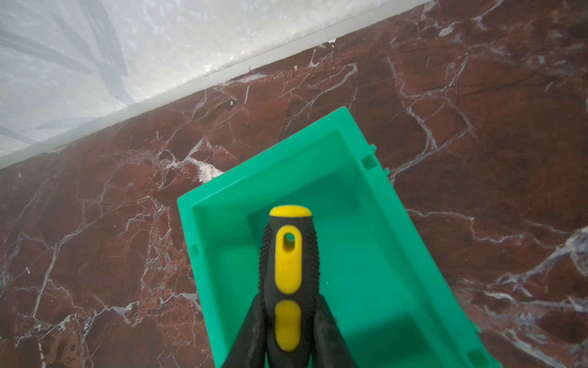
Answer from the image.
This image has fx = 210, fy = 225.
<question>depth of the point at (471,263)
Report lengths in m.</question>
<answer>0.153</answer>
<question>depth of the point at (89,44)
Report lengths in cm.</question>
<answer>22.3</answer>
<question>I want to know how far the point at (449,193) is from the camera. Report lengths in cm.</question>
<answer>16.5</answer>
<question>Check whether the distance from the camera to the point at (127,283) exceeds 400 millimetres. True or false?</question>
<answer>false</answer>
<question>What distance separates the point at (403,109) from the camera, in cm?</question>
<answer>18.7</answer>
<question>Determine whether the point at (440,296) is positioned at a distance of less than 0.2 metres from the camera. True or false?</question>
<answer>true</answer>
